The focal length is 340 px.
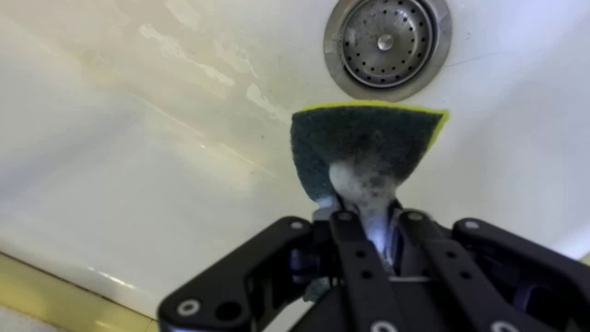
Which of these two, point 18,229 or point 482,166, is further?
point 482,166

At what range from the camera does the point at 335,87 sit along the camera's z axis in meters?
0.324

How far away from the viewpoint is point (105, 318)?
9.63 inches

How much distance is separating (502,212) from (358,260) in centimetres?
20.8

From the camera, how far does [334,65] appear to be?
314mm

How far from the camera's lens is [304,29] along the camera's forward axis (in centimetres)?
30.1

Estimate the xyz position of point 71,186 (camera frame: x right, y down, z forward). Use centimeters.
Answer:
(-17.8, 1.6, 26.7)

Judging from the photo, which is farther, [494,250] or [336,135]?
[336,135]

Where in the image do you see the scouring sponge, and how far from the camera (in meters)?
(363, 136), 0.146 meters

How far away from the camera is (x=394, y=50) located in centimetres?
31.7

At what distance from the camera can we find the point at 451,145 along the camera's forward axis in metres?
0.326

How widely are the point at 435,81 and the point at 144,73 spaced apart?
27.5 centimetres

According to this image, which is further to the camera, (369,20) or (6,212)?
(369,20)

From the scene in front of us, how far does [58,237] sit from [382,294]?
0.247 metres

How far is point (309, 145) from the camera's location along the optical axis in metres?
0.155

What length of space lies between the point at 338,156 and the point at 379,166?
0.061ft

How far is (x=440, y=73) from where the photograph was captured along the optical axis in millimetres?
312

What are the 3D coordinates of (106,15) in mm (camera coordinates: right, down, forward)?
(-170, -135, 302)

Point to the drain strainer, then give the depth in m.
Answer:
(385, 42), 0.312 m
